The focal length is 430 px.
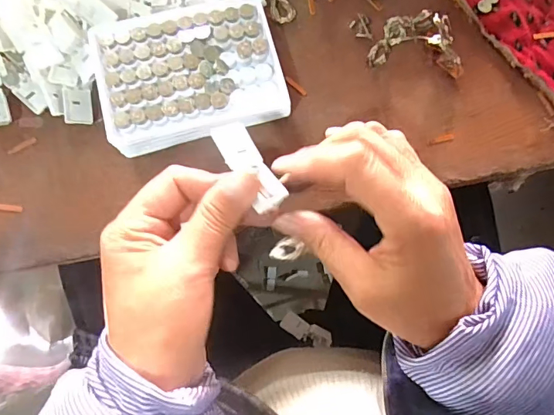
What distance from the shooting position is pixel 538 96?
34.9 cm

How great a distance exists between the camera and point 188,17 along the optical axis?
32.5 cm

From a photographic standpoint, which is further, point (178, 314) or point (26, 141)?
point (26, 141)

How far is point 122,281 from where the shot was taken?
221 mm

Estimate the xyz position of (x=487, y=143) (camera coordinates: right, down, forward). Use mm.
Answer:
(169, -52, 343)

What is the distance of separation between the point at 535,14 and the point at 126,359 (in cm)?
40.2

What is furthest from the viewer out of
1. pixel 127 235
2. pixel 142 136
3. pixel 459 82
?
pixel 459 82

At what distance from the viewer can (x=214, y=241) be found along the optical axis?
0.748 feet

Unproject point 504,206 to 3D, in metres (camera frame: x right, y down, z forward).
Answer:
(0.427, -0.002, 0.803)

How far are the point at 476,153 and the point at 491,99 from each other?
0.05 m

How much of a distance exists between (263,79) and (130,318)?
0.636 feet

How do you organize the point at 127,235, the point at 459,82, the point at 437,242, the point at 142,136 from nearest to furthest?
the point at 437,242 → the point at 127,235 → the point at 142,136 → the point at 459,82

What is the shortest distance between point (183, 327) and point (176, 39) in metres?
0.21

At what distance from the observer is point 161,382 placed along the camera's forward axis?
8.17 inches

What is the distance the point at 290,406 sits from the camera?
13.26 inches

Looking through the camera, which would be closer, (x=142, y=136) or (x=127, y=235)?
(x=127, y=235)

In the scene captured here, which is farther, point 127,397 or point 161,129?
point 161,129

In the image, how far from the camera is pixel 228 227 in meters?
0.23

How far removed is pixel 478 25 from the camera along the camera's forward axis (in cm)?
36.0

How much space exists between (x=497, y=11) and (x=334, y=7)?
0.448 feet

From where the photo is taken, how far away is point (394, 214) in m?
0.20

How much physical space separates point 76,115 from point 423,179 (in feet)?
0.86

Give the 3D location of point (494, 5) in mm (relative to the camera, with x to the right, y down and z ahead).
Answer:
(184, -170, 359)
